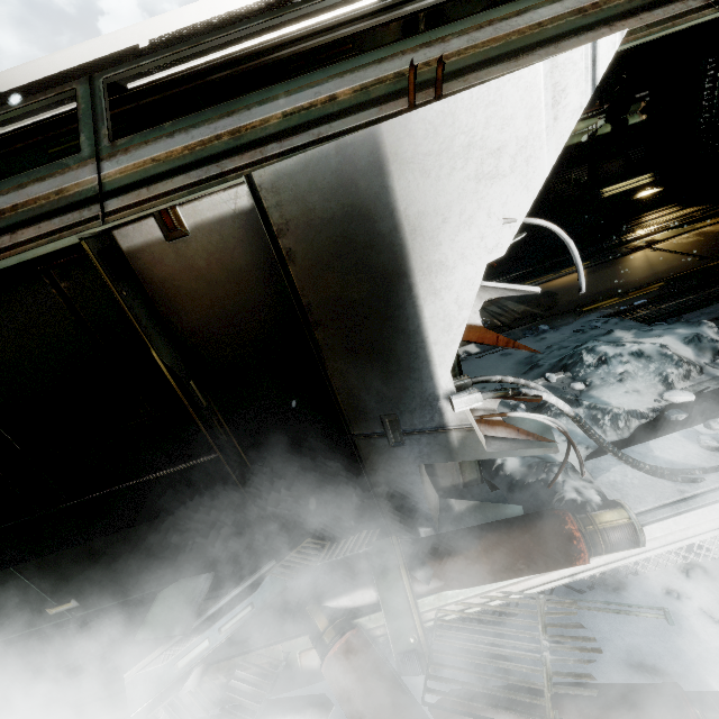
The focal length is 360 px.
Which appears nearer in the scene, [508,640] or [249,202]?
[249,202]

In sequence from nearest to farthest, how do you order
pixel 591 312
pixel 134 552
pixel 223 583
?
pixel 134 552
pixel 223 583
pixel 591 312

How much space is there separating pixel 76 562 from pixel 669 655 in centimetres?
393

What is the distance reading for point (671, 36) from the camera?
7.89 m

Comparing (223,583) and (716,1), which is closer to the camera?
(716,1)

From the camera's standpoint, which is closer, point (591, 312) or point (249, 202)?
point (249, 202)

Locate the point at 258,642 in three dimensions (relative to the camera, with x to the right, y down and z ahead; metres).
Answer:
(-0.70, 1.96, 2.50)

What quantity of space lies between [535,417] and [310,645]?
213cm

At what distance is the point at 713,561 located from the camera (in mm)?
2326

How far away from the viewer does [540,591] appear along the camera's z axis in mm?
2391

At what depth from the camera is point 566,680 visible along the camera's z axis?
2035 millimetres

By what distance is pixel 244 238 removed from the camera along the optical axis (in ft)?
6.78

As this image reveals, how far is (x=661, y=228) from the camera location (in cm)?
770

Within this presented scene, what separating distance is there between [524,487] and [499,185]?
2294 millimetres

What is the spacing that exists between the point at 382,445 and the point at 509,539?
1066 millimetres

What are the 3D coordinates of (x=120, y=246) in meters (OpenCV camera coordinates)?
(-1.37, -0.65, 2.06)

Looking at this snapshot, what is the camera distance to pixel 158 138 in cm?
217

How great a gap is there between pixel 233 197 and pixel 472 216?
1279mm

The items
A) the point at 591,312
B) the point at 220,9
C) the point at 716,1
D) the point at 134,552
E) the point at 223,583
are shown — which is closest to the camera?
the point at 716,1

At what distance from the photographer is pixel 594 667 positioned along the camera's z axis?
6.71 ft

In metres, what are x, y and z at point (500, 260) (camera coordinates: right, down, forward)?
(3.39, -2.39, 8.66)

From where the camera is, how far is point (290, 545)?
3105mm

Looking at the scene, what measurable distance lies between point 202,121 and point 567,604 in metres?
3.65
